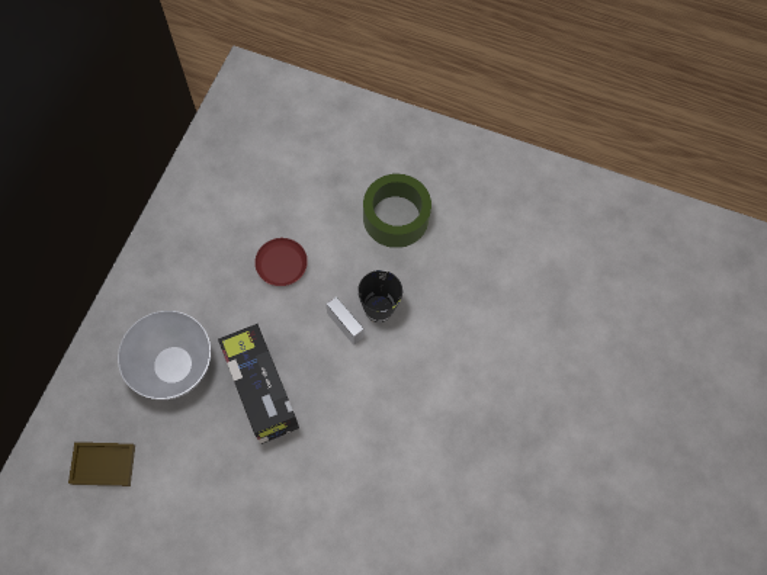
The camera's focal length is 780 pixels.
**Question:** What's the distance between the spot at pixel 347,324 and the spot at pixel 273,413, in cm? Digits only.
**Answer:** 17.5

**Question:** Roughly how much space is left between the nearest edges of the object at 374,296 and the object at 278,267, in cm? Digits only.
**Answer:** 10.2

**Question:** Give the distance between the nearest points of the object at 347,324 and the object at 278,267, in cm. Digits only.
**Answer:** 6.7

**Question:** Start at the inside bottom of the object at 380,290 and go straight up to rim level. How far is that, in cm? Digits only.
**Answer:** 7.4

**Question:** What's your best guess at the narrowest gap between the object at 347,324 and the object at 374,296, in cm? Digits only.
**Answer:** 1.9

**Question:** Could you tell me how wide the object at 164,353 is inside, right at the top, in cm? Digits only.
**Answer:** 12.8

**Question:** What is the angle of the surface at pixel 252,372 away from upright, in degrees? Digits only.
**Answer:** 90

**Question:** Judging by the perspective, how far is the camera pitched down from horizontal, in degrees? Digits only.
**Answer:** 68

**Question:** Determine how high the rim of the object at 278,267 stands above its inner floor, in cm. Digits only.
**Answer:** 1.1

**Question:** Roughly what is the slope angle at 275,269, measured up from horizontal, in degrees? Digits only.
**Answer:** 0

